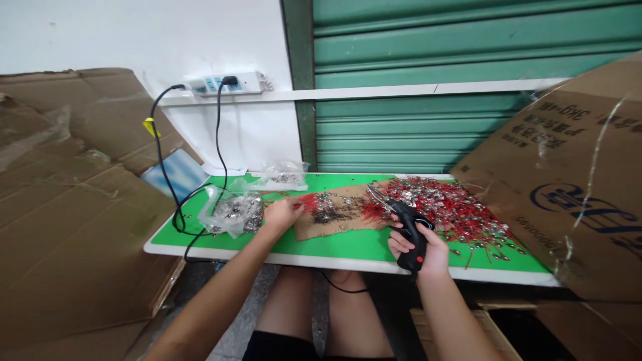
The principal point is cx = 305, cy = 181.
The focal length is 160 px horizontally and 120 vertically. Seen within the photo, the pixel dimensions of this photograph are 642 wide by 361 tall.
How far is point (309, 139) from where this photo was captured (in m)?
0.520

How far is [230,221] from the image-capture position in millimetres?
399

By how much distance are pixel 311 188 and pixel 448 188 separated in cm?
44.2

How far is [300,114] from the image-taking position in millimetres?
447

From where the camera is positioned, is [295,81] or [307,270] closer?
[295,81]

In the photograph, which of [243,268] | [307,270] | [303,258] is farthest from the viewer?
[307,270]

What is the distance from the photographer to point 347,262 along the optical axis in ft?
1.146

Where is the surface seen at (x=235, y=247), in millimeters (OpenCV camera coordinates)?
(-187, 234, 419)

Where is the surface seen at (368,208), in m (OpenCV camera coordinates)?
(0.182, 0.103, 0.452)

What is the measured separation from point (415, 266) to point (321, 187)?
0.352 m

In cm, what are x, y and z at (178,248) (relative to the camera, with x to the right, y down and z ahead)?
(-35.7, 25.0, 44.1)

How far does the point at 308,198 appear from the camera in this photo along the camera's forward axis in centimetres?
50.1

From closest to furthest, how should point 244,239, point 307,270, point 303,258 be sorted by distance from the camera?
point 303,258
point 244,239
point 307,270

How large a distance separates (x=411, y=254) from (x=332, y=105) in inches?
19.54

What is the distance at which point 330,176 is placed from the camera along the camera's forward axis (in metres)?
0.598

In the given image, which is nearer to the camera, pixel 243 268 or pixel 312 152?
pixel 243 268

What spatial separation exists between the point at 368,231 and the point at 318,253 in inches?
5.71

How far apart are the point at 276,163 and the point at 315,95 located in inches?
11.98

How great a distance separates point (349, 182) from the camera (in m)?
0.559

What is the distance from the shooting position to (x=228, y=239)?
1.424 ft

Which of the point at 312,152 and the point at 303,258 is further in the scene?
the point at 312,152

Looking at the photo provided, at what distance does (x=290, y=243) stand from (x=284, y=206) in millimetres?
131

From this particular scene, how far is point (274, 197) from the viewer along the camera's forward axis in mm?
533
